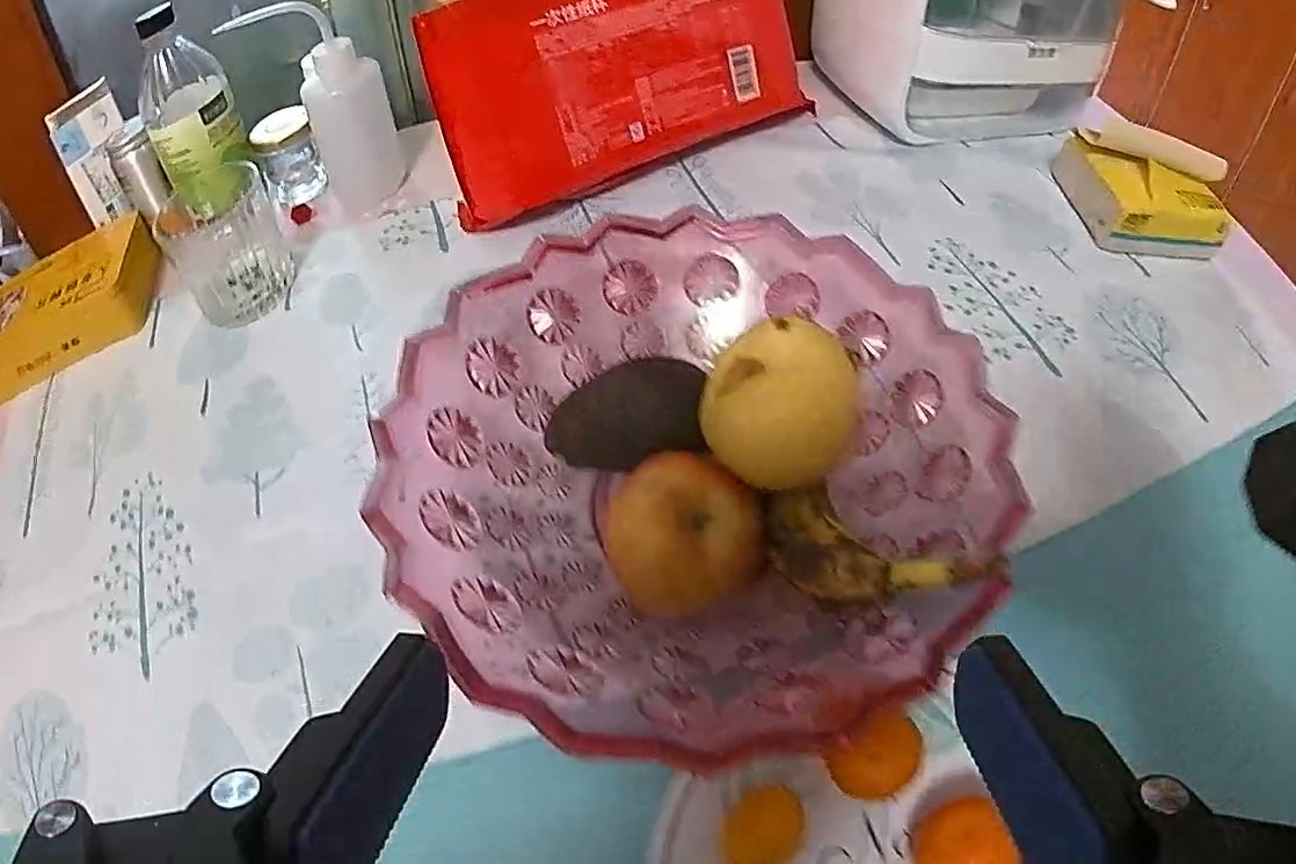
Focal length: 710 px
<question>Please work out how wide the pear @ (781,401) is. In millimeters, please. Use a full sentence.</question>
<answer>A gripper closing on the pear @ (781,401) needs an opening of about 66 millimeters.</answer>
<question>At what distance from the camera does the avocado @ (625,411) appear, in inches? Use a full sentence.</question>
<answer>The camera is separated from the avocado @ (625,411) by 12.3 inches.</answer>
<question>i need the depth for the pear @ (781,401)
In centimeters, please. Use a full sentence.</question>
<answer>Seen from the camera, the pear @ (781,401) lies at a depth of 27.2 centimeters.</answer>
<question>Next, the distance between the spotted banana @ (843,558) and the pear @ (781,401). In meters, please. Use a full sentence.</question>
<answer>Taking depth into account, the spotted banana @ (843,558) and the pear @ (781,401) are 0.066 meters apart.</answer>
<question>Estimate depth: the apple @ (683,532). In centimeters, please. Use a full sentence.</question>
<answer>Relative to the camera, the apple @ (683,532) sits at a depth of 27.5 centimeters.</answer>
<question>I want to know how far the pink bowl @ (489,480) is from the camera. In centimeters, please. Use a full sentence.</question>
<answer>Measured from the camera, the pink bowl @ (489,480) is 31.5 centimeters away.</answer>
